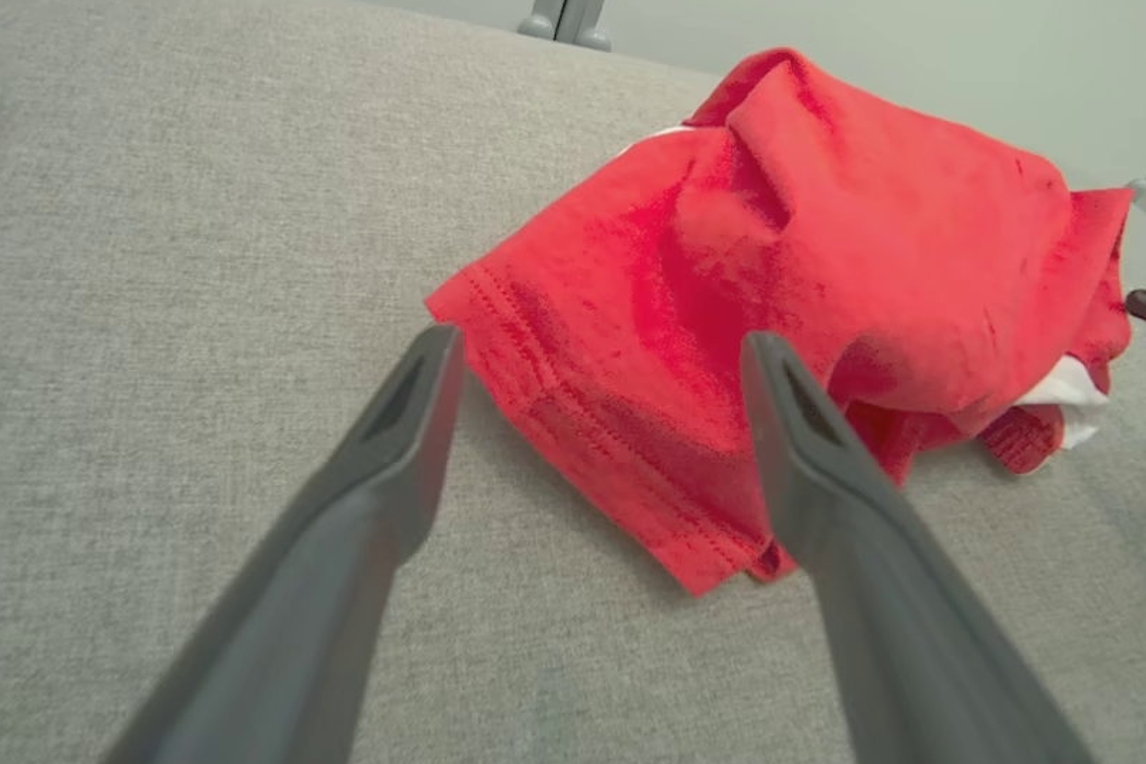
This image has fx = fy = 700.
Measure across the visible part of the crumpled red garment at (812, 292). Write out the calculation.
Physical span ≈ 12.6 cm
Edge pixels: (684, 119), (928, 450)
Apparent span = √((928 - 684)² + (450 - 119)²) = 411 px
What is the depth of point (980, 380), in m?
0.179
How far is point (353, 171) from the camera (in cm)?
24.9
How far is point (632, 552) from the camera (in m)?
0.184
